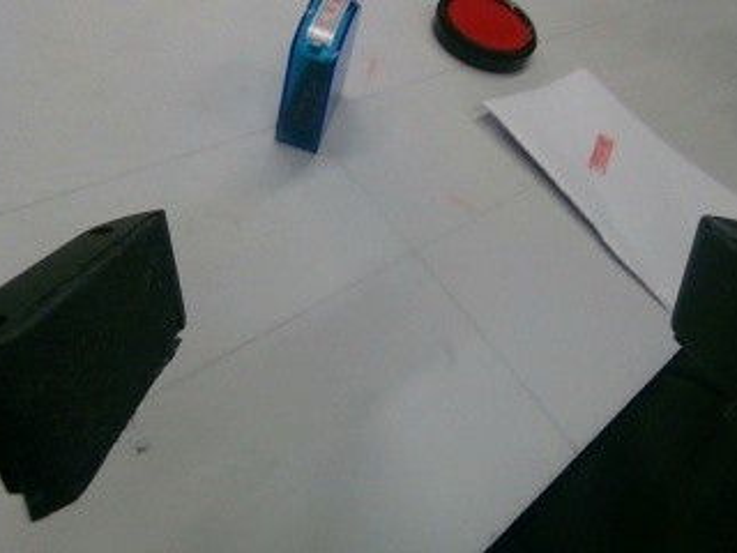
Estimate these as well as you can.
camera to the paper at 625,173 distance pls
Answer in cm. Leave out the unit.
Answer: 28.1
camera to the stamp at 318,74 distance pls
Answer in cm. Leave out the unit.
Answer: 20.6
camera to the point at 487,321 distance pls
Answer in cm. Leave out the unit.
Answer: 21.0
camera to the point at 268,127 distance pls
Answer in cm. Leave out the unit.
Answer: 24.2
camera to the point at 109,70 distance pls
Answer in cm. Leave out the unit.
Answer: 23.9
